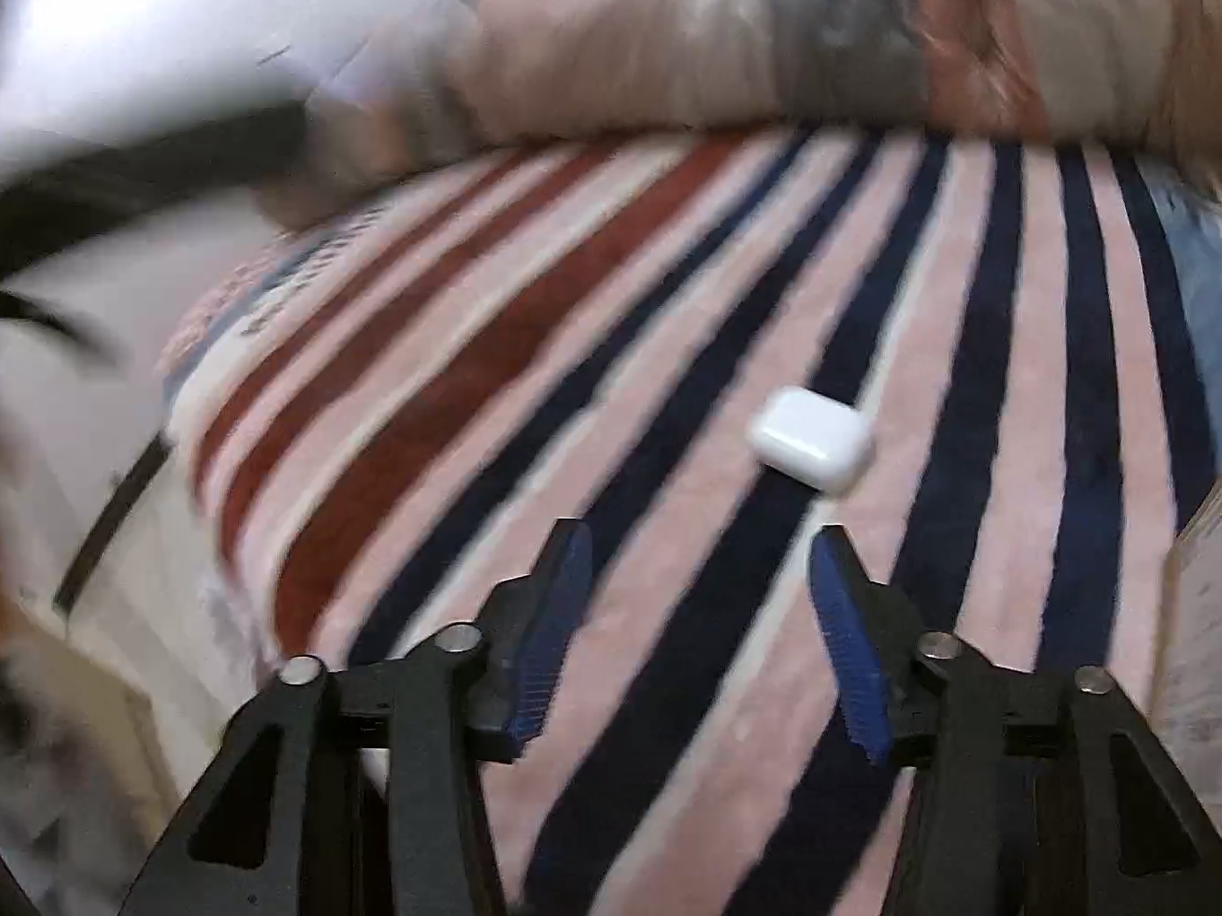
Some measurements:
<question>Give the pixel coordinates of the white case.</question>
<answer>(810, 451)</answer>
